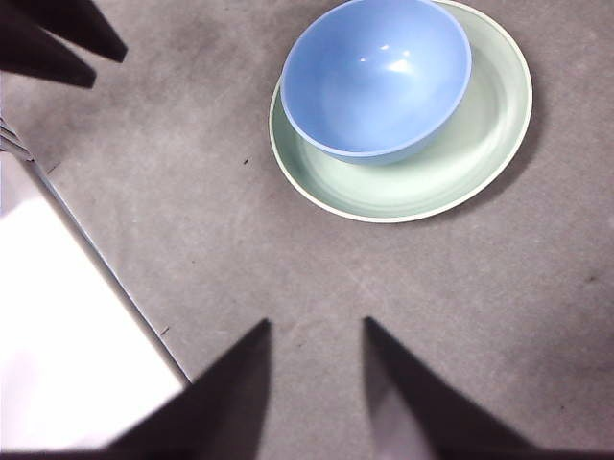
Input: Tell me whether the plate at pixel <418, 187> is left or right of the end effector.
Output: right
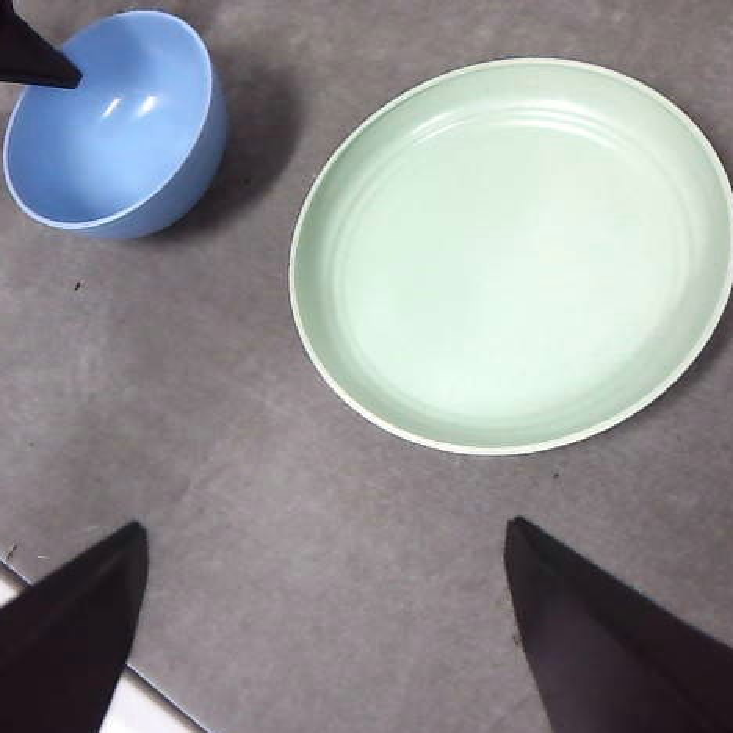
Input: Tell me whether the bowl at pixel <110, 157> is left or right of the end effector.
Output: left
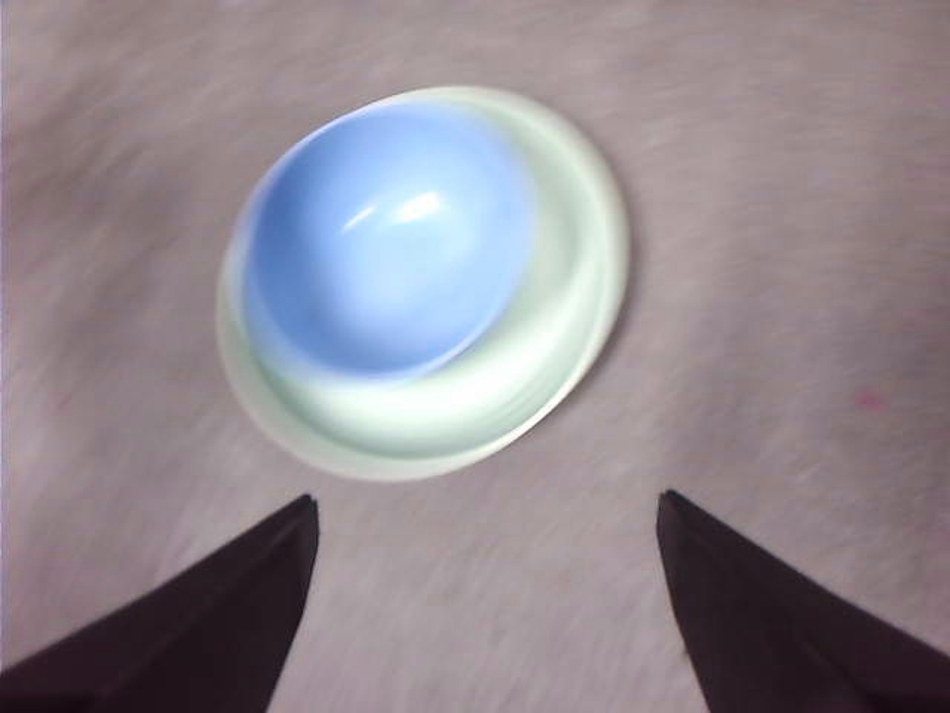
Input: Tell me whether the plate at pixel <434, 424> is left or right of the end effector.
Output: left
